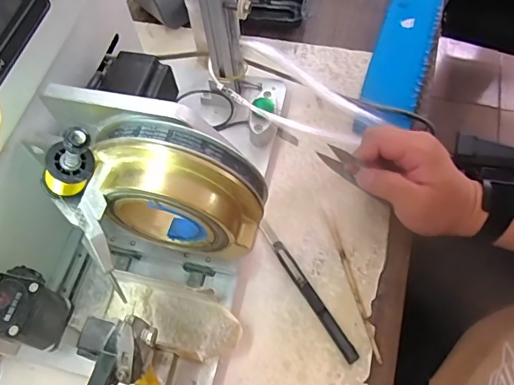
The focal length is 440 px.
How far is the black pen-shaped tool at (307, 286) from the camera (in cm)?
41.6
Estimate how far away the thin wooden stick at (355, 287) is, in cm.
41.8
